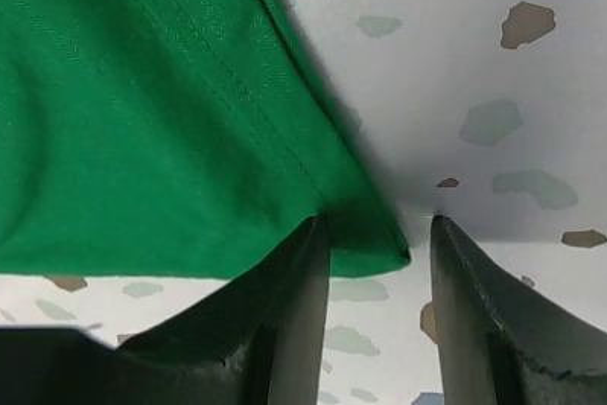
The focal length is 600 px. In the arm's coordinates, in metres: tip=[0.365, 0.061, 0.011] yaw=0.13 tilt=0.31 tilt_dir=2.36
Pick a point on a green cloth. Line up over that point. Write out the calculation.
Green cloth: at (69, 75)
Spot straight below the gripper: (379, 226)
Error right in the image ≈ -0.073 m
Error up in the image ≈ 0.038 m
Image right, in the arm's axes = (cos(yaw), sin(yaw)) = (cos(0.13), sin(0.13)) = (0.992, 0.130)
Image up, in the arm's axes = (-sin(yaw), cos(yaw)) = (-0.130, 0.992)
Move = error right * image right + error up * image up = -0.073 * (0.992, 0.130) + 0.038 * (-0.130, 0.992) = (-0.077, 0.028) m
Target = tip + move = (0.365, 0.061) + (-0.077, 0.028) = (0.288, 0.089) m
Distance to move = sqrt((-0.077)^2 + 0.028^2) = 0.082 m
Lined up already (within 0.02 m)? 0.082 >= 0.02, so no
